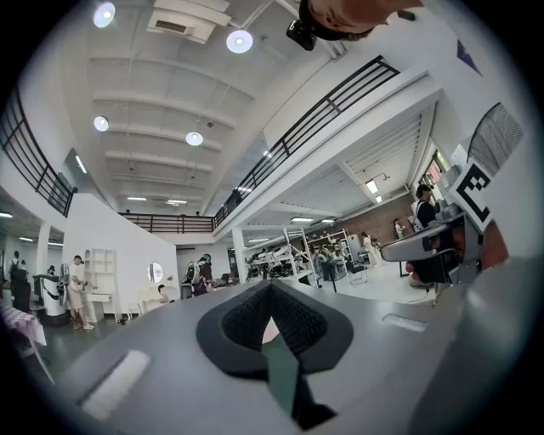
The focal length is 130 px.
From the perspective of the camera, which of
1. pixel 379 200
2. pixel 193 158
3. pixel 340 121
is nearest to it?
pixel 340 121

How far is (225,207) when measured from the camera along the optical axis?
526.1 centimetres

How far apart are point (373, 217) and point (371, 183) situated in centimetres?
385.0

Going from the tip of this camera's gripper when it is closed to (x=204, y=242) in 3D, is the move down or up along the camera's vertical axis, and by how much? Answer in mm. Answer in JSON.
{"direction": "down", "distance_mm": 1128}

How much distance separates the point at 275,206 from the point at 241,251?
1787 mm

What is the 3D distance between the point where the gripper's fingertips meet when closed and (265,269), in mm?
2308

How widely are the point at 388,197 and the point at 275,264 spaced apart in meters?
5.900

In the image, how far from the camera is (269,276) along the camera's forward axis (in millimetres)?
2845

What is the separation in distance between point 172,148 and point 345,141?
6.632 metres

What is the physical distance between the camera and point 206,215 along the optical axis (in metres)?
8.733

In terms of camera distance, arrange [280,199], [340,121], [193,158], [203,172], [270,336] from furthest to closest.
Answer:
[203,172], [193,158], [280,199], [340,121], [270,336]

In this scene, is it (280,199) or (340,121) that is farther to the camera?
(280,199)

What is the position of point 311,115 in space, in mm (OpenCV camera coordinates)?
(831, -2175, 2254)

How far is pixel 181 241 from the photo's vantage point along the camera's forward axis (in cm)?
474.7

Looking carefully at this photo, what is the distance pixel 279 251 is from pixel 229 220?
7.158 ft

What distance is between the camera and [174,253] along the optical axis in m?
3.382

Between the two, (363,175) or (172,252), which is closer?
(363,175)

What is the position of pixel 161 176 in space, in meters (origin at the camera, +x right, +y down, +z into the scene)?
(-5.950, -2.182, 5.471)

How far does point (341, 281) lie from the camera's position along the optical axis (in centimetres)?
420.4

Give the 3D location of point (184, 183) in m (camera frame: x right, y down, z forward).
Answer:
(-5.101, -1.944, 6.419)

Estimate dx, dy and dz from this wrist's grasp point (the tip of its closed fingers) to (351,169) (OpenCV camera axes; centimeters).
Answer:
(163.7, -104.2, 223.4)

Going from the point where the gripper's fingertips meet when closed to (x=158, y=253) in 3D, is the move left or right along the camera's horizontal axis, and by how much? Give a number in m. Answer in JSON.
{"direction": "left", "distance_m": 3.434}

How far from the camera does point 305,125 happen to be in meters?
2.308

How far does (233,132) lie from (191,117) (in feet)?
5.755

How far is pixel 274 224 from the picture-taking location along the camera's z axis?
5.883 meters

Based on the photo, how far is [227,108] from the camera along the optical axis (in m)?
3.716

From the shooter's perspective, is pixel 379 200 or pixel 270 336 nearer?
pixel 270 336
